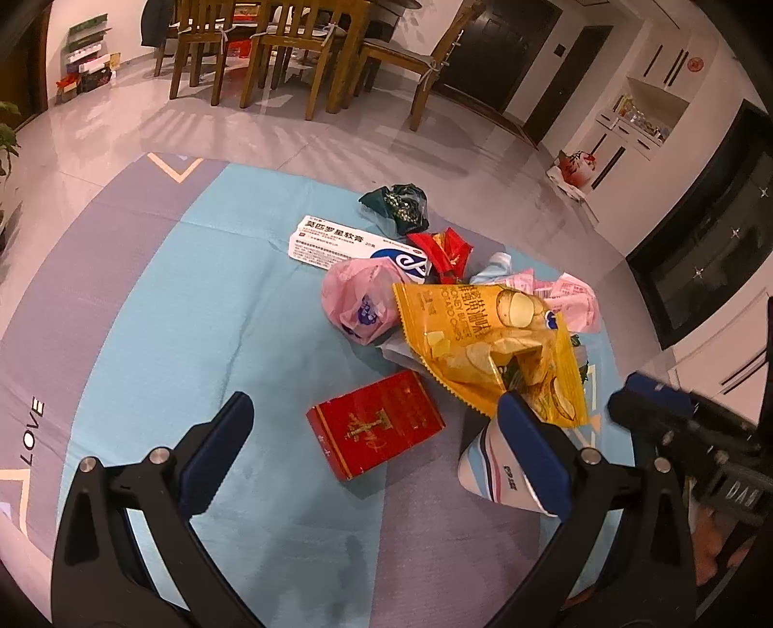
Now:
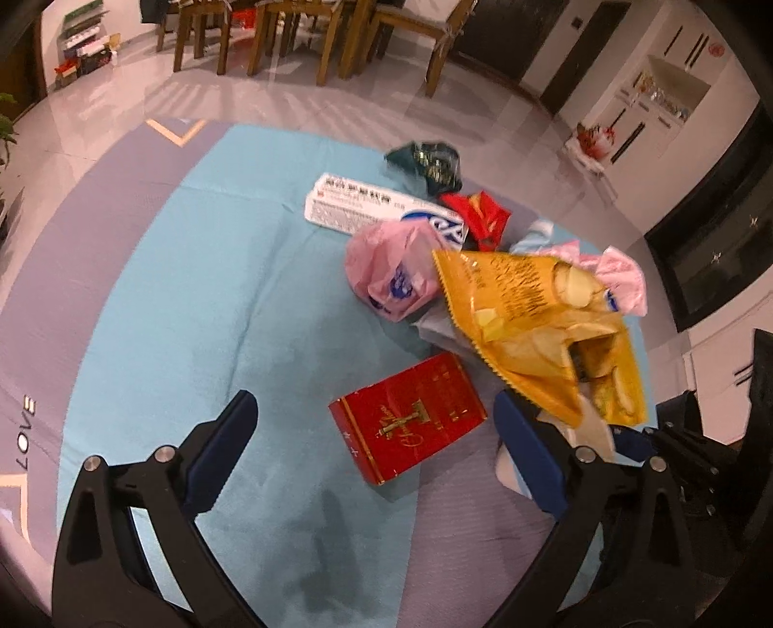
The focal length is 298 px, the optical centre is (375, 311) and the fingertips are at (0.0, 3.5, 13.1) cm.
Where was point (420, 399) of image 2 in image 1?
[383, 408]
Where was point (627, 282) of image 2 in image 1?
[580, 303]
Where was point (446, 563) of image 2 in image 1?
[416, 558]
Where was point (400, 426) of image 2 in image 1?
[365, 431]
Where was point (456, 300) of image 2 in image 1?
[410, 325]
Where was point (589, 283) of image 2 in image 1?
[532, 306]
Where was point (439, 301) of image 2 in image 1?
[399, 326]
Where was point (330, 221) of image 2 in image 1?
[310, 258]
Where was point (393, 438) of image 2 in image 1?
[360, 440]
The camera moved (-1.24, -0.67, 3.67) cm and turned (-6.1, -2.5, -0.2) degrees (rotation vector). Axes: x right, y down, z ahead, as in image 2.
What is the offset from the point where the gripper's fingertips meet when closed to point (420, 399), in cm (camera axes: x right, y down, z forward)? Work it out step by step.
Match in image 1: (383, 408)
Lens distortion: small
Without the rotation = (383, 408) rotated by (6.1, 2.5, 0.2) degrees = (395, 374)
Shift in x = 395 − 420 = -25 px
Pixels from centre = 395 − 375 = 20 px
Depth = (focal length × move right − pixels from centre × move ahead) / shift = (298 × (-1.24) − 20 × 3.67) / (-25) = (-369.52 − 73.4) / (-25) = -442.92 / (-25) = 17.7 cm
Right of the camera ≈ 2.8 cm
Down from the camera ≈ 5.4 cm
Offset = (right, down, depth) − fingertips = (2.8, 5.4, 17.7) − (0.0, 3.5, 13.1) = (2.8, 1.9, 4.6) cm
If I closed now, would that point be between the fingertips? no
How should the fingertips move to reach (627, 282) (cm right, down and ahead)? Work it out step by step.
Match in image 1: (580, 303)
Lens distortion: too large to triangulate
Depth ≈ 18.7 cm
Right of the camera ≈ 21.8 cm
Down from the camera ≈ -2.5 cm
Offset = (right, down, depth) − fingertips = (21.8, -2.5, 18.7) − (0.0, 3.5, 13.1) = (21.8, -6.0, 5.6) cm
If I closed now, would that point be between the fingertips? no
